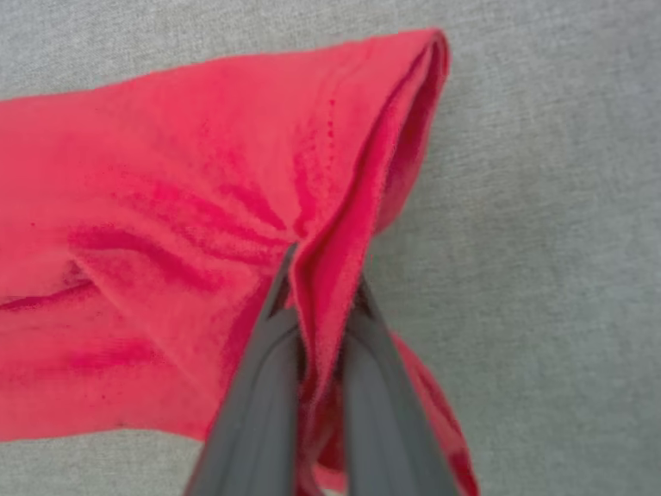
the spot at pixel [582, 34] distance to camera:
13.9 cm.
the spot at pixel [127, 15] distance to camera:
16.8 cm.
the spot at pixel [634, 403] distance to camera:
14.0 cm.
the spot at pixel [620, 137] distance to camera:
13.7 cm.
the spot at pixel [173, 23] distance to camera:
16.4 cm.
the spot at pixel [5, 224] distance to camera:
16.8 cm.
